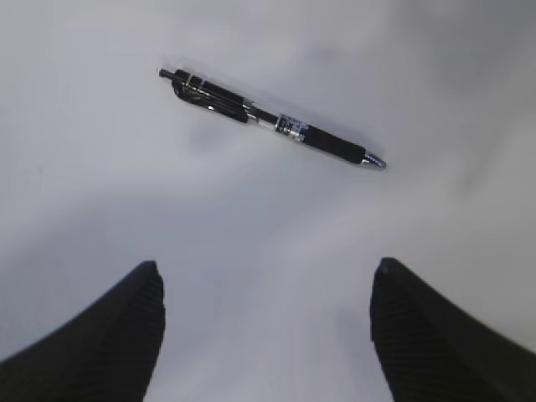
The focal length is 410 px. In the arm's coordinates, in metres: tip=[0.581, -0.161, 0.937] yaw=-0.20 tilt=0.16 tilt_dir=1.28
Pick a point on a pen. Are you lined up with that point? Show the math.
Pen: pixel (272, 123)
Spot straight below the gripper: (258, 164)
Error right in the picture ≈ 0.009 m
Error up in the picture ≈ 0.026 m
Picture right, in the arm's axes = (cos(yaw), sin(yaw)) = (cos(-0.20), sin(-0.20)) = (0.980, -0.199)
Picture up, in the arm's axes = (-sin(yaw), cos(yaw)) = (0.199, 0.980)
Move = error right · picture right + error up · picture up = 0.009 · (0.980, -0.199) + 0.026 · (0.199, 0.980) = (0.014, 0.024) m
New position = tip + move = (0.581, -0.161) + (0.014, 0.024) = (0.595, -0.137) m
Length of the move = √(0.014² + 0.024²) = 0.028 m
Lined up (within 0.02 m)? 0.028 ≥ 0.02, so no
